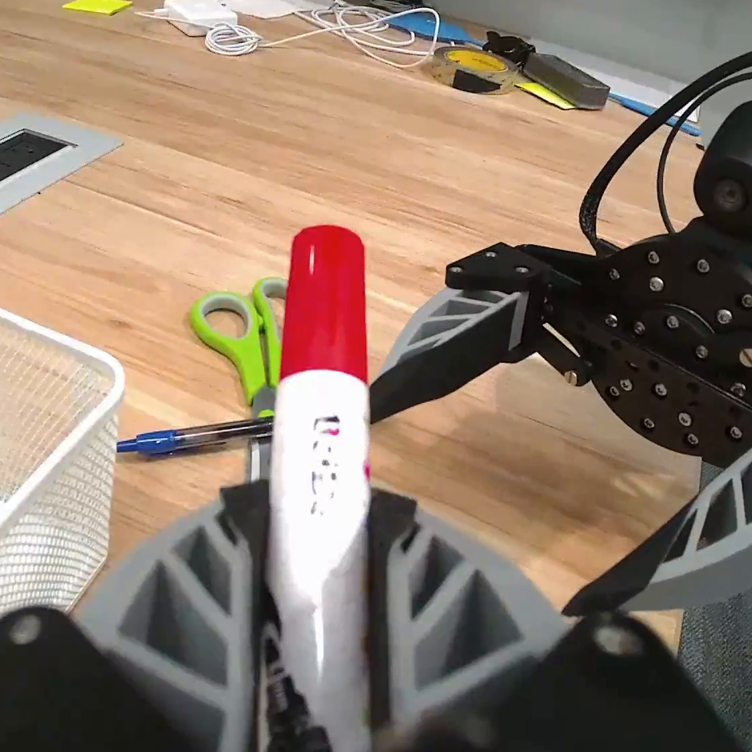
Applying a synthetic depth-of-field filter focused right near the lens, which would lose less detail, the red cap at x=324, y=336 or the scissors? -> The red cap.
In a per-half count of items, which half's total, right or left, does the scissors not add to? -> Right.
If you ran np.fliplr on the photo, which side would the scissors appear on, left or right? -> Right.
Lowering the maximum range of a depth filter until one of the red cap at x=324, y=336 or the scissors is dropped, which goes first? -> The scissors.
